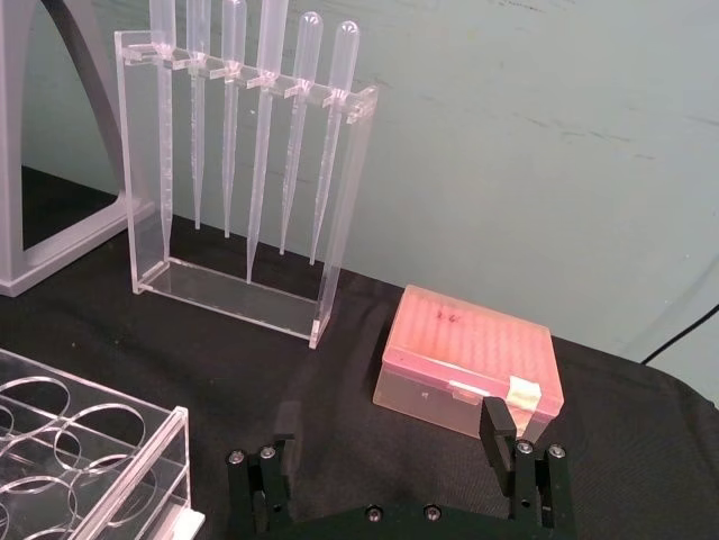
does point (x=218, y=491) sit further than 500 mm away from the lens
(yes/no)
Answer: No.
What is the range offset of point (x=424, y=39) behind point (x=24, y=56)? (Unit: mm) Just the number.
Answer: 306
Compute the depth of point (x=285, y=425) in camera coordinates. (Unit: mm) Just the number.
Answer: 149
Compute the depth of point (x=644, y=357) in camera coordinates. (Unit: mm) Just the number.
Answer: 748
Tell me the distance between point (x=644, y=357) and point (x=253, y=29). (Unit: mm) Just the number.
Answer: 822
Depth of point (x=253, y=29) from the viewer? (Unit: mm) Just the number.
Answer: 649
